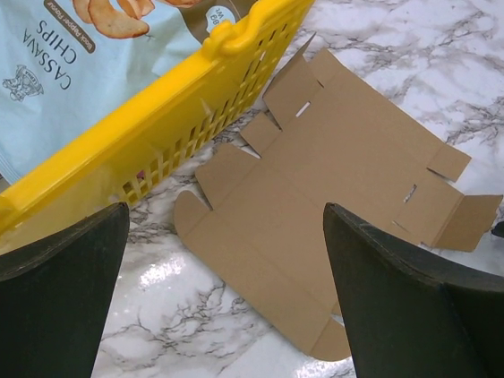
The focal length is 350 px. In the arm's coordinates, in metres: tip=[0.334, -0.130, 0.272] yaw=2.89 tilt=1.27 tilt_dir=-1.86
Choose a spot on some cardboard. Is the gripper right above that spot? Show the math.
Cardboard: pixel (354, 151)
Going straight down, the gripper lands at: (203, 274)
Gap right in the image: about 0.189 m
Gap up in the image: about 0.155 m
Image right, in the arm's axes = (cos(yaw), sin(yaw)) = (cos(2.89), sin(2.89)) = (-0.969, 0.249)
Image up, in the arm's axes = (-sin(yaw), cos(yaw)) = (-0.249, -0.969)
Move = gap right * image right + gap up * image up = 0.189 * (-0.969, 0.249) + 0.155 * (-0.249, -0.969) = (-0.222, -0.103) m
Goal = tip + move = (0.334, -0.130) + (-0.222, -0.103) = (0.112, -0.233) m
Length of the move = sqrt((-0.222)^2 + (-0.103)^2) = 0.245 m
Lined up (within 0.02 m)? 0.245 >= 0.02, so no
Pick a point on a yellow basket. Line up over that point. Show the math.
Yellow basket: pixel (140, 124)
Going straight down, the gripper lands at: (203, 274)
Gap right in the image: about -0.043 m
Gap up in the image: about 0.051 m
Image right, in the arm's axes = (cos(yaw), sin(yaw)) = (cos(2.89), sin(2.89)) = (-0.969, 0.249)
Image up, in the arm's axes = (-sin(yaw), cos(yaw)) = (-0.249, -0.969)
Move = gap right * image right + gap up * image up = -0.043 * (-0.969, 0.249) + 0.051 * (-0.249, -0.969) = (0.029, -0.060) m
Goal = tip + move = (0.334, -0.130) + (0.029, -0.060) = (0.363, -0.190) m
Length of the move = sqrt(0.029^2 + (-0.060)^2) = 0.067 m
Lined up to begin with (within 0.02 m)? 0.067 >= 0.02, so no
